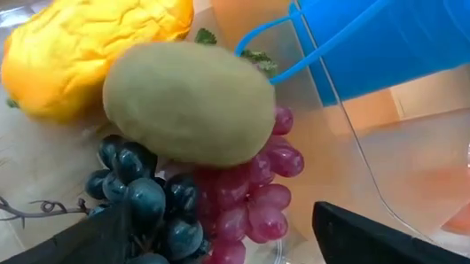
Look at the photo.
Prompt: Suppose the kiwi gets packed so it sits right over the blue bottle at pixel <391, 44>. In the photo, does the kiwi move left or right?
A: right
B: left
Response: A

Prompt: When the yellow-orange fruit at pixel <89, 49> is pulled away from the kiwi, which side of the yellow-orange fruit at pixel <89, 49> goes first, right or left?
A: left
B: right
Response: A

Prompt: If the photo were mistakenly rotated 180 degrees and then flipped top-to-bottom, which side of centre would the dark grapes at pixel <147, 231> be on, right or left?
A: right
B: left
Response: A

